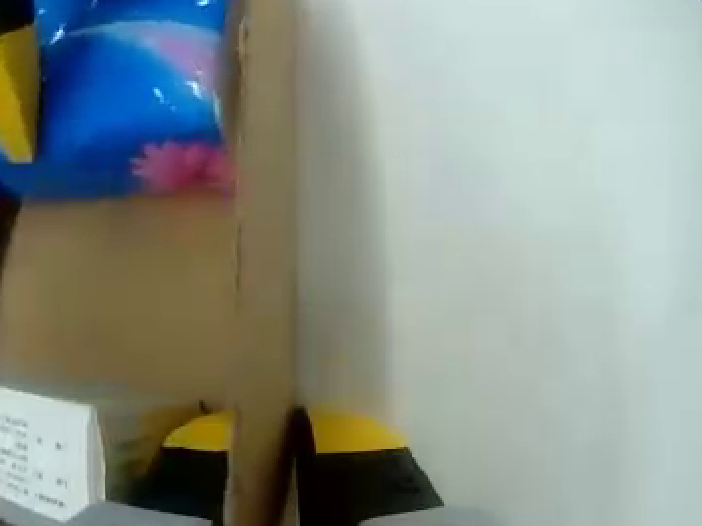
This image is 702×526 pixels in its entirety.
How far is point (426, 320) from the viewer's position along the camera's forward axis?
0.138 m

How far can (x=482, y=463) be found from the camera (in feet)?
0.409

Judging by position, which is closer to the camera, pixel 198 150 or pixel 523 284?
pixel 198 150

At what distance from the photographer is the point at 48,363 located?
0.129 m

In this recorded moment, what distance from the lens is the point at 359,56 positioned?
0.555 feet

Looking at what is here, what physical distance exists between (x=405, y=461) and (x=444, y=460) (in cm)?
4.8

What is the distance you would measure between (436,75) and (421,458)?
149 mm

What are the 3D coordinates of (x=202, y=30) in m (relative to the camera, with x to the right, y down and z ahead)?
(-0.040, -0.066, 0.100)

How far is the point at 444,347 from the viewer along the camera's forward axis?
136mm

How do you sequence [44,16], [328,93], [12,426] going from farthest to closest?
[328,93]
[44,16]
[12,426]

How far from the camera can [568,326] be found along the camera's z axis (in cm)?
13.6

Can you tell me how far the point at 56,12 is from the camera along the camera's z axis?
0.338ft

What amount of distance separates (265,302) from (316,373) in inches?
2.02

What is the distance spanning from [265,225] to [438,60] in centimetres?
12.6

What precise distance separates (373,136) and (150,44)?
9.0cm

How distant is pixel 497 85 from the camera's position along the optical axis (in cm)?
16.3

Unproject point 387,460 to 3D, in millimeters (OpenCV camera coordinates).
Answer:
(10, 45, 88)

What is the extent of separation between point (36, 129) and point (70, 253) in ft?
0.209

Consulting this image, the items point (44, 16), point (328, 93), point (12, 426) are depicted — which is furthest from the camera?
point (328, 93)

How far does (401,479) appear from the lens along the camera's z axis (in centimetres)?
7.9

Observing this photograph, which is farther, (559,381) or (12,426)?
(559,381)

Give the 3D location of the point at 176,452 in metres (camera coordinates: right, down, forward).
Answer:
(-0.038, 0.044, 0.083)
